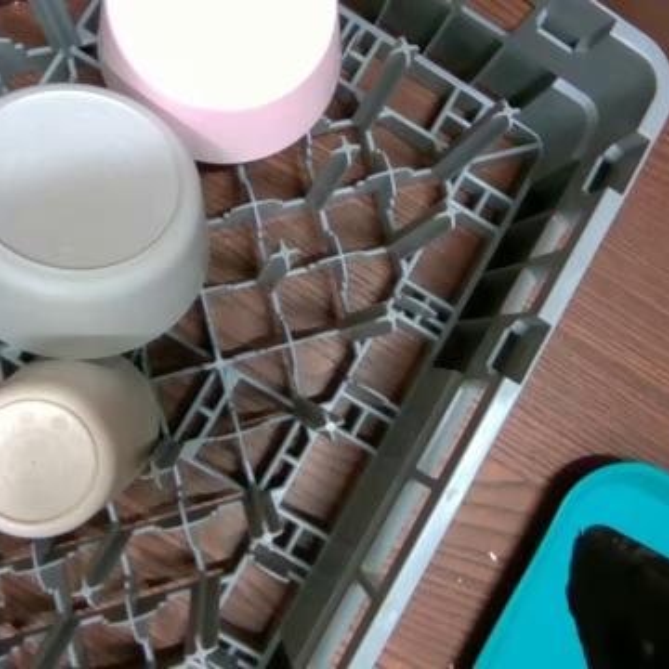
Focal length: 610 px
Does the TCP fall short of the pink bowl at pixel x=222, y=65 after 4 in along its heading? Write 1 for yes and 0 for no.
1
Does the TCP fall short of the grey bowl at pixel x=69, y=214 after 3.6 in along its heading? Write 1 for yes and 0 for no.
1
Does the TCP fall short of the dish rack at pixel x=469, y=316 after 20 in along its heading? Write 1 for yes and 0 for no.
0
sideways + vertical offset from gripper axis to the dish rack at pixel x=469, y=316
4.0 in to the right / 2.5 in down
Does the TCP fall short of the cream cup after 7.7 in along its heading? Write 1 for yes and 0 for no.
0
